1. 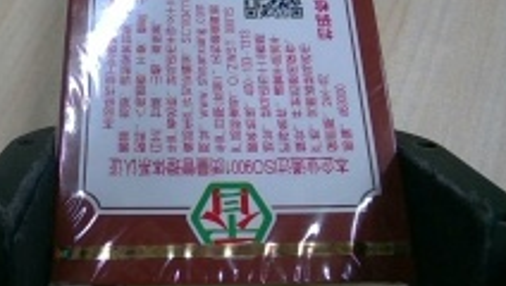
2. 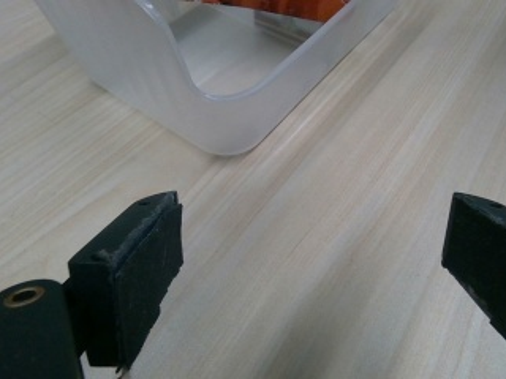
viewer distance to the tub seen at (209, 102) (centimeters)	14
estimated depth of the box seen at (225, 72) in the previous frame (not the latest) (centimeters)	8
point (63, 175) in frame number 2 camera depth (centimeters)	19
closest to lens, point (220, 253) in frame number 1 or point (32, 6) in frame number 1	point (220, 253) in frame number 1
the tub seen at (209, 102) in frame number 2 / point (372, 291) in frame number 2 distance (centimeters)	11
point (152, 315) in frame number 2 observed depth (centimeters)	8
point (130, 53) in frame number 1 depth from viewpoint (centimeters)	8
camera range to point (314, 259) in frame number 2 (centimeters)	16
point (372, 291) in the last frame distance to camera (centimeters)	15
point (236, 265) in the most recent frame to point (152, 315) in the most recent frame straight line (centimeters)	8
